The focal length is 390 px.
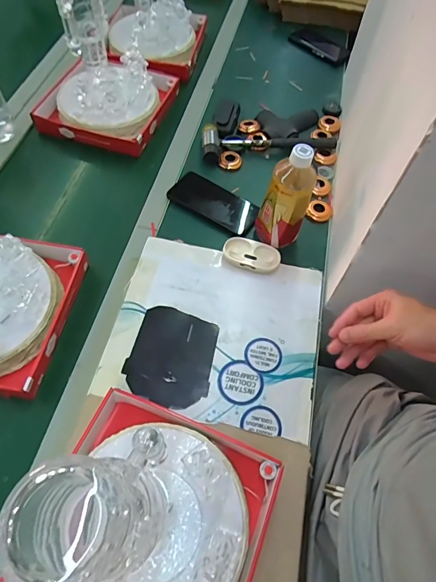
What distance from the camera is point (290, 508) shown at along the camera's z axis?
469 mm

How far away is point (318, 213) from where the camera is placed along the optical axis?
670 mm

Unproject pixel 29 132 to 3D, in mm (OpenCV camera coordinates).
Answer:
(-374, -314, 765)

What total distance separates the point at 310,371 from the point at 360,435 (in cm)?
10.4

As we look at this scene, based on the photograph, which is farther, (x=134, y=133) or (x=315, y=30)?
(x=315, y=30)

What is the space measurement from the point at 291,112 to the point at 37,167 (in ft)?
1.786

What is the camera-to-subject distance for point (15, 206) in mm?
836

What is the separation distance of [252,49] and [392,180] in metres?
0.626

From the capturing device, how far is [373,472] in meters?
0.407

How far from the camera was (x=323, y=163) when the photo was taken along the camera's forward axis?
0.731 metres

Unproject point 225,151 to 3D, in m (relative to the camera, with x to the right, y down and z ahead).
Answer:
(0.014, -0.262, 0.726)

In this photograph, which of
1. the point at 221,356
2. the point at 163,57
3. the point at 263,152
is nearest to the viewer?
the point at 221,356

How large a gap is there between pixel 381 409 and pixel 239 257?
29.5cm

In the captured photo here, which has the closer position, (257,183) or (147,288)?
(147,288)

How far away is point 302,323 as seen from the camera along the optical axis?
1.895 ft

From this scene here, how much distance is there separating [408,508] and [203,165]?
58.9 centimetres

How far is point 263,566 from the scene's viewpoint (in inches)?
17.53

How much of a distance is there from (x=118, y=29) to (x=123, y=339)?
2.406 feet

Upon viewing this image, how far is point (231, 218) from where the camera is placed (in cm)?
65.6

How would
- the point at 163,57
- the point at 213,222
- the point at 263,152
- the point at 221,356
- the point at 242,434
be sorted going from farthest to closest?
the point at 163,57 → the point at 263,152 → the point at 213,222 → the point at 221,356 → the point at 242,434

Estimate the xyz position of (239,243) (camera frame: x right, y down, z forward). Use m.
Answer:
(0.035, -0.077, 0.623)

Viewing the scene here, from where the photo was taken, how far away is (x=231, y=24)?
2.990 ft
